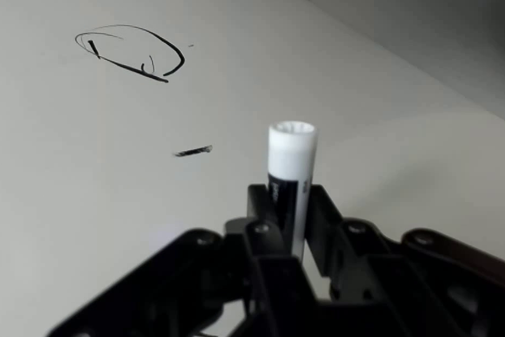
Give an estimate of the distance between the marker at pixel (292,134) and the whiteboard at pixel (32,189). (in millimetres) 175mm
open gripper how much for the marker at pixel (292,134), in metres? 0.016m
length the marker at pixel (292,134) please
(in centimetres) 4.4cm
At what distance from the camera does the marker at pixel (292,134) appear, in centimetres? 14.4cm
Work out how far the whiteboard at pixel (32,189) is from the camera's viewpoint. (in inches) 9.7in
